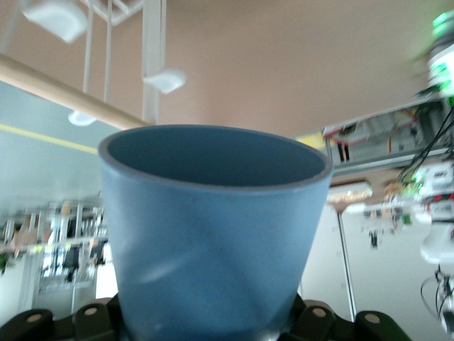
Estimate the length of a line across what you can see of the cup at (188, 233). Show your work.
True size: about 7.2 cm
Opposite edges: (108, 233), (314, 233)
Size in pixels = 314 - 108 = 206 px
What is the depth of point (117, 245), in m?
0.096
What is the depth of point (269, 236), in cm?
8.3
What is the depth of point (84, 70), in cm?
39.8
